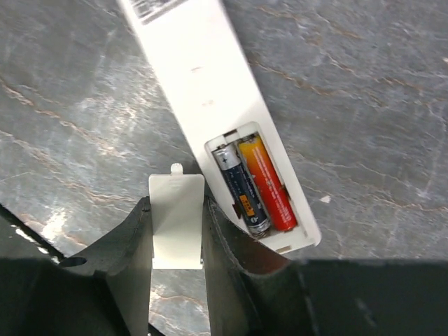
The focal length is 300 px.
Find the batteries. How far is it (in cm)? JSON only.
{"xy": [267, 183], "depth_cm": 12.7}
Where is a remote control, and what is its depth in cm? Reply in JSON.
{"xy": [201, 78], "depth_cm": 12.0}
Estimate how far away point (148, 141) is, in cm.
15.4
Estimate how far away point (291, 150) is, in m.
0.142
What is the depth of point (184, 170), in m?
0.154
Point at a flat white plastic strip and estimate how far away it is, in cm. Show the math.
Pixel: (176, 224)
Edges: (176, 164), (176, 269)
Size in pixels = 269 - 164 = 105 px
Real size: about 5.2 cm
Depth = focal length * real size / size in pixels = 300 * 5.2 / 105 = 14.9 cm
